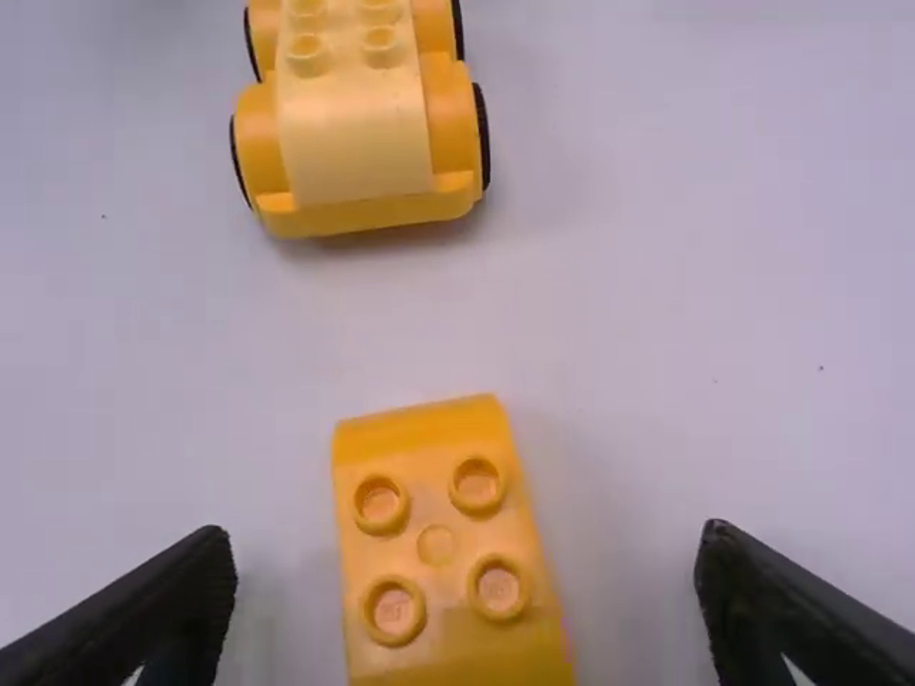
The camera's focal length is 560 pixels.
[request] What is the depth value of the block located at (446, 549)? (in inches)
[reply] Around 3.3 inches
